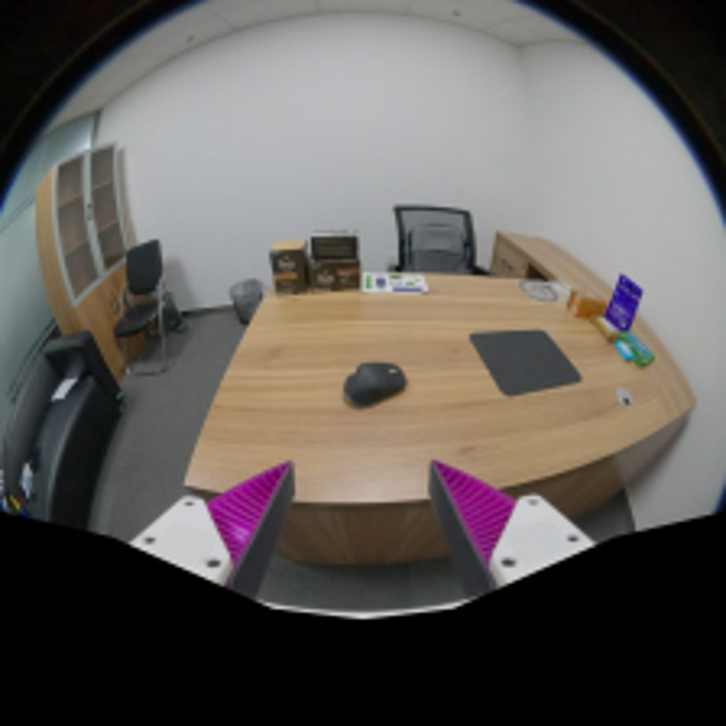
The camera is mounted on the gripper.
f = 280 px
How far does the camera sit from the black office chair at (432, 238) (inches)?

about 47.7 in

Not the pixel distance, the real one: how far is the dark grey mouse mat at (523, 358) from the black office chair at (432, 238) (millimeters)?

about 847 mm

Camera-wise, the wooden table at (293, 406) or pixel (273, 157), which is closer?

the wooden table at (293, 406)

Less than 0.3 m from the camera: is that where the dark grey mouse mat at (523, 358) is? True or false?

false

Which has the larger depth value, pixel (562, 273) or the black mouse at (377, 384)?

pixel (562, 273)

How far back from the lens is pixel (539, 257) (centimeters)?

about 118.4 cm

